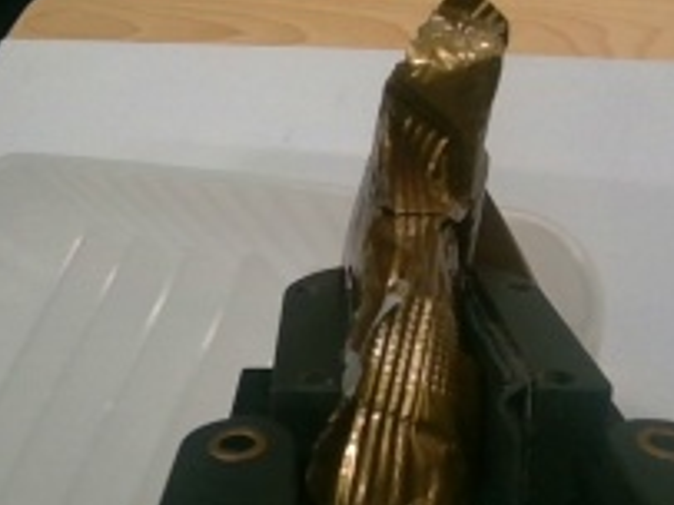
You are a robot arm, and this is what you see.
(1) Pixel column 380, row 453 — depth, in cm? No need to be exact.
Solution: About 7cm
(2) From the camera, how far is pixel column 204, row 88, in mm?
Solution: About 391mm
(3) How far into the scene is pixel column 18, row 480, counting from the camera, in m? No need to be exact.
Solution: About 0.25m
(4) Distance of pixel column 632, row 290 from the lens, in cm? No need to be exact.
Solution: About 23cm
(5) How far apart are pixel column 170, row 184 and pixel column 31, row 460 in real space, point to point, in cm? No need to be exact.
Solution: About 12cm
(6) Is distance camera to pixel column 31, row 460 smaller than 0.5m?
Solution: Yes
